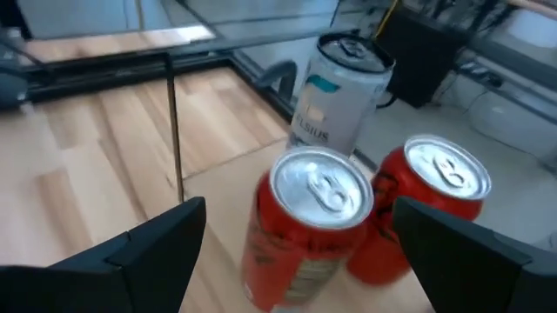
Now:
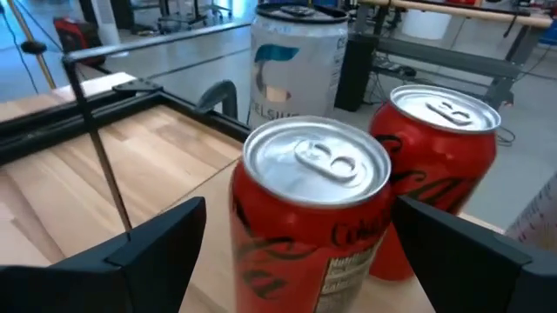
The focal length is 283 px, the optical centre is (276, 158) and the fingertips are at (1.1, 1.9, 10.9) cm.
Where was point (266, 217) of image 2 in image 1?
[271, 216]
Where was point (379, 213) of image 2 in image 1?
[346, 240]
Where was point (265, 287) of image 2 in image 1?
[261, 258]
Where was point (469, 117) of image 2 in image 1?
[463, 182]
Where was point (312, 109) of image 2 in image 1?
[343, 133]
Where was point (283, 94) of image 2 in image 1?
[321, 116]
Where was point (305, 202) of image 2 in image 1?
[298, 217]
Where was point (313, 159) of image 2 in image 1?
[318, 188]
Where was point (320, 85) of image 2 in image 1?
[352, 118]
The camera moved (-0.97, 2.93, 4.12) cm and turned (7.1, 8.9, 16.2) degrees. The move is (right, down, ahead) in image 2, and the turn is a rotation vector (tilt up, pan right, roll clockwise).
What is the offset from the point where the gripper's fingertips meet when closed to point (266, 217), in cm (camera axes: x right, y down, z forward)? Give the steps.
Match in image 1: (271, 216)
Lens distortion: small
Without the rotation = (271, 216) rotated by (-7.1, -8.9, -16.2) degrees = (249, 259)
Parallax in y = 259 - 217 = 42 px
Pixels from centre = 259 - 158 = 101 px
Depth = (focal length * move down - pixels from centre * move ahead) / parallax = (283 * 2.93 - 101 * 4.12) / 42 = (829.19 - 416.12) / 42 = 413.07 / 42 = 9.8 cm
Right of the camera = (x - centre x) * depth / focal length = (266 - 276) * 9.8 / 283 = -0.3 cm
Down from the camera = (y - centre y) * depth / focal length = (217 - 158) * 9.8 / 283 = 2.0 cm
From the fingertips = (right, down, depth) - fingertips = (-0.3, 2.0, 9.8) - (1.1, 1.9, 10.9) = (-1.4, 0.1, -1.1) cm
If I closed now, would that point be between the fingertips? yes
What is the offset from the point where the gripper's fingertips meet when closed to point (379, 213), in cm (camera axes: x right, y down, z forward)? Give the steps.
Match in image 1: (346, 240)
Lens distortion: small
Without the rotation = (346, 240) rotated by (-7.1, -8.9, -16.2) degrees = (328, 259)
Parallax in x = 328 - 379 = -51 px
Pixels from centre = 328 - 276 = 52 px
Depth = (focal length * move right - pixels from centre * move ahead) / parallax = (283 * (-0.97) - 52 * 4.12) / (-51) = (-274.51 - 214.24) / (-51) = -488.75 / (-51) = 9.6 cm
Right of the camera = (x - centre x) * depth / focal length = (379 - 276) * 9.6 / 283 = 3.5 cm
Down from the camera = (y - centre y) * depth / focal length = (213 - 158) * 9.6 / 283 = 1.9 cm
From the fingertips = (right, down, depth) - fingertips = (3.5, 1.9, 9.6) - (1.1, 1.9, 10.9) = (2.4, 0.0, -1.3) cm
If I closed now, would that point be between the fingertips? maybe
